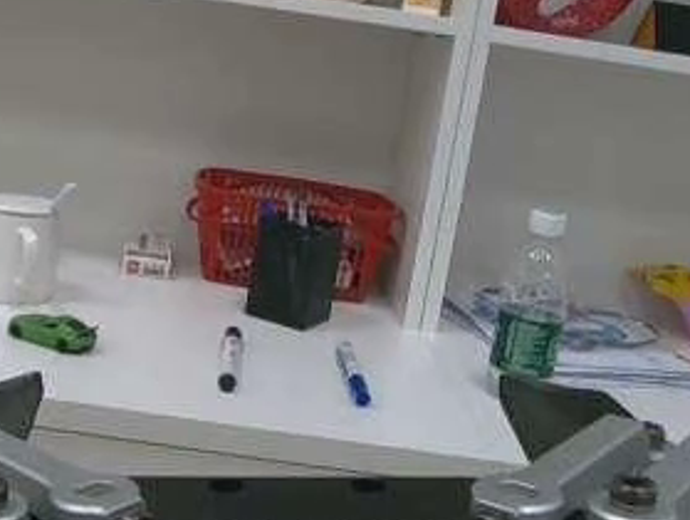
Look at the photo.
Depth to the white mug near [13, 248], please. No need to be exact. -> 26in.
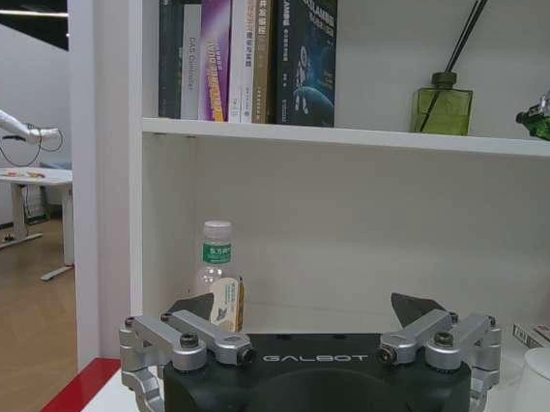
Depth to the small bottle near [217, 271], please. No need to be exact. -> 21in.
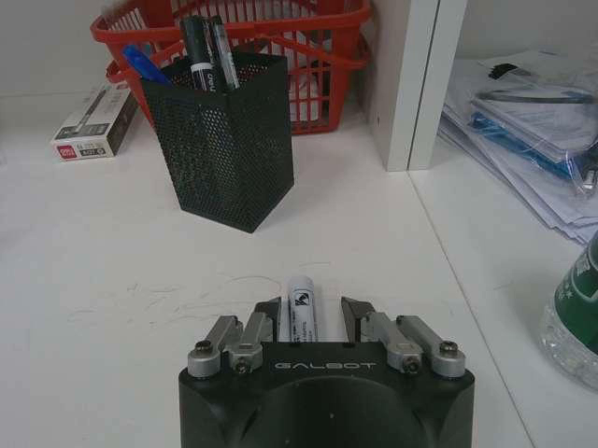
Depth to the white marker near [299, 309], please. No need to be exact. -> 8in.
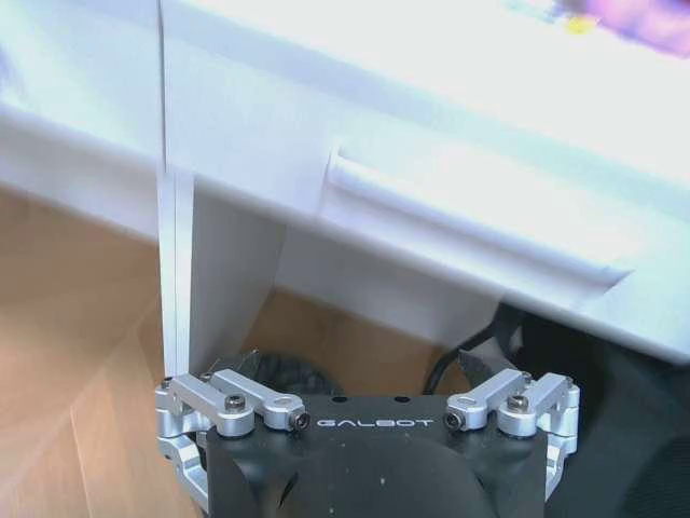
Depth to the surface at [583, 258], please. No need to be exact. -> 13in.
